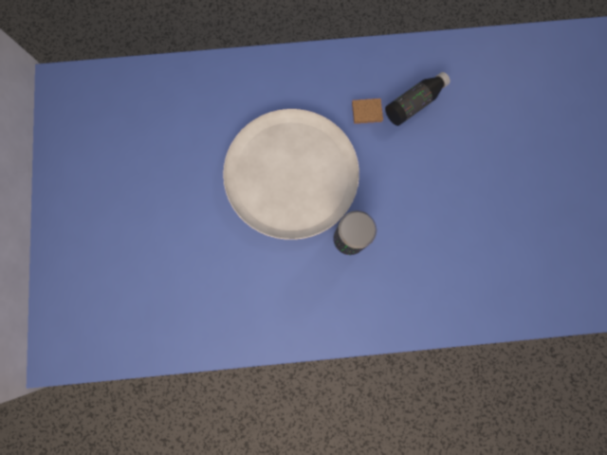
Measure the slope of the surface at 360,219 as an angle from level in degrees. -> about 1 degree
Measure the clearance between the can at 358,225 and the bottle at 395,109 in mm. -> about 224 mm
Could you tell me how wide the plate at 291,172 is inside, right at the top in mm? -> about 270 mm
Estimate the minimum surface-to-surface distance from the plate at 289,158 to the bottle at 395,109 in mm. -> about 104 mm
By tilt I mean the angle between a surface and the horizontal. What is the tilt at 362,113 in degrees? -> about 0 degrees
